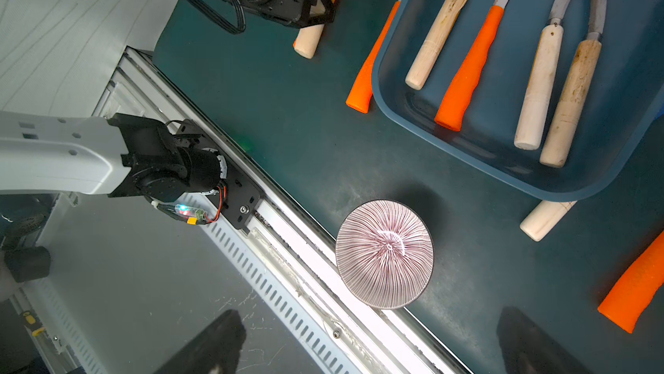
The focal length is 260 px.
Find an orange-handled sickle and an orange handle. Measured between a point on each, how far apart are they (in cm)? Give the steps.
Orange-handled sickle: at (360, 96), depth ≈ 34.9 cm
Orange handle: at (457, 99), depth ≈ 30.7 cm
Difference in the image plane ≈ 11.4 cm
Depth difference = 34.9 - 30.7 = 4.2 cm
Straight-line distance = √(difference in the image plane² + depth difference²) = √(11.4² + 4.2²) = 12.1 cm
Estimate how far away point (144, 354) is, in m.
0.466
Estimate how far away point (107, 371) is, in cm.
49.1
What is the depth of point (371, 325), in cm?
35.0
